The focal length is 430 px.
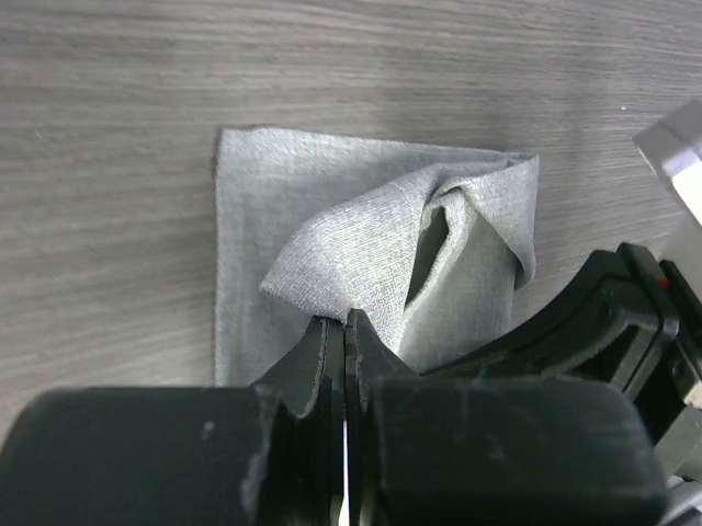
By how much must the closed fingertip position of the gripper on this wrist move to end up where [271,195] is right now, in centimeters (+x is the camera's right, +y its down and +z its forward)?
(-2.9, -4.6, 2.2)

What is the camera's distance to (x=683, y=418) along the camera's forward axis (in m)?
0.136

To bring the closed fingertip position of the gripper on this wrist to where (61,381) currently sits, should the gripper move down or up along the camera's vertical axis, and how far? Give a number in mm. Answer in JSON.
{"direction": "down", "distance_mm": 24}

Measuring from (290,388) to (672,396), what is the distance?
13.4 cm

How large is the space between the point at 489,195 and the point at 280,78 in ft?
0.343

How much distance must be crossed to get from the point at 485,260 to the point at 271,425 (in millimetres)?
193

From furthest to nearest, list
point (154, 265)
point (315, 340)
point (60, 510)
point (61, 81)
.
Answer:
point (154, 265) → point (61, 81) → point (315, 340) → point (60, 510)

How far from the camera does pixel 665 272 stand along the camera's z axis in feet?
0.532

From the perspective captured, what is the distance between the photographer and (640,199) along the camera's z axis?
28.6 centimetres

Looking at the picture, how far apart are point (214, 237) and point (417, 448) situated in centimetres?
14.9

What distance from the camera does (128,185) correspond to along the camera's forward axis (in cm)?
14.8

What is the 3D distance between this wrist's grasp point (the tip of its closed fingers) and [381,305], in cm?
2.9

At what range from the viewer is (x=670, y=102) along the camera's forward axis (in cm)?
27.3

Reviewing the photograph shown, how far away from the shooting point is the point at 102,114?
0.139 meters

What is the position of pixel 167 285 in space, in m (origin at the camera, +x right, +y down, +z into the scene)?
(-0.070, 0.008, 0.162)

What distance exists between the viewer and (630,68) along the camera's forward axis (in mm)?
247

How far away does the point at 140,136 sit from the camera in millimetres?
145

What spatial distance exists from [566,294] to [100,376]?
0.189m

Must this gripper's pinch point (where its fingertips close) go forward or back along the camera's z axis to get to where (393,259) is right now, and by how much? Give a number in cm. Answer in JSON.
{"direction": "forward", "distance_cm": 2.5}

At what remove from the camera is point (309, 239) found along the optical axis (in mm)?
153

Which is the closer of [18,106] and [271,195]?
[18,106]

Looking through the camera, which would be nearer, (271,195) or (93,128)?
(93,128)

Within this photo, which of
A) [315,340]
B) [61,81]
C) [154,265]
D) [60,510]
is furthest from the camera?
[154,265]

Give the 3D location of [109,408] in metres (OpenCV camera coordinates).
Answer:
(-0.019, 0.011, 0.033)

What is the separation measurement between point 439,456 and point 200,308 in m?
0.155

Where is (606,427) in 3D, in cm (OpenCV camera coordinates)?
(1.9, 1.2, 3.2)

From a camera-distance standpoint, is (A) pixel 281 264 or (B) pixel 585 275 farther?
(B) pixel 585 275
